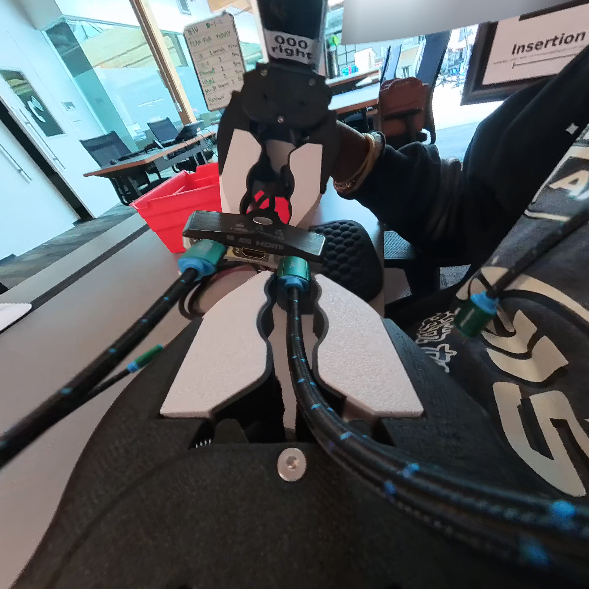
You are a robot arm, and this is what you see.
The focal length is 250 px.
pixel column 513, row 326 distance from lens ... 16.7 centimetres.
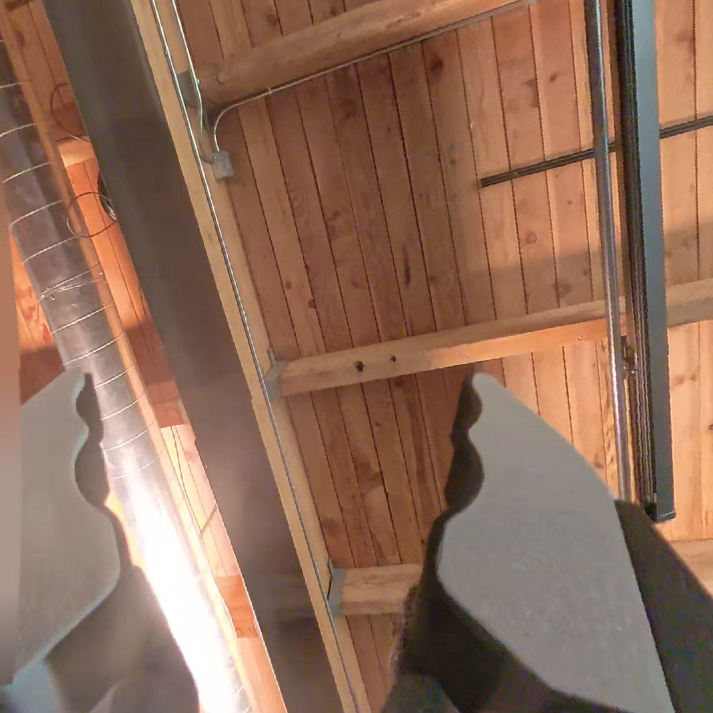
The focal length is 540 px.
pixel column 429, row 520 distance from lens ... 283.9 centimetres.
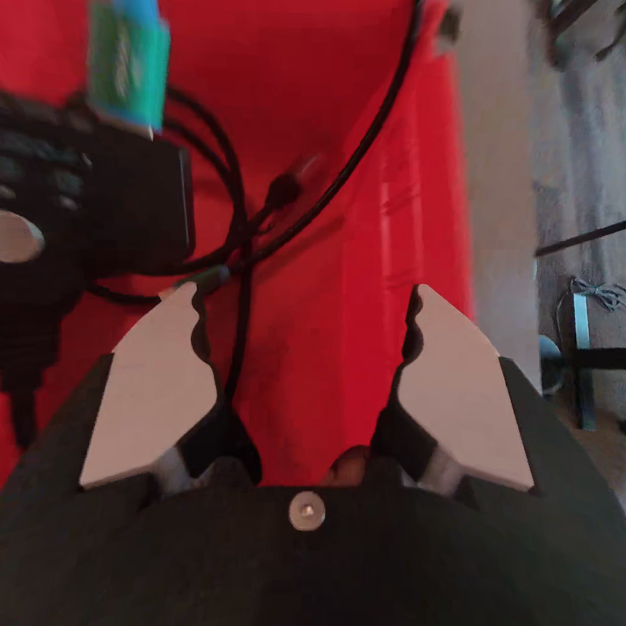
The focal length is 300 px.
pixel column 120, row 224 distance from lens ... 9.3 centimetres.
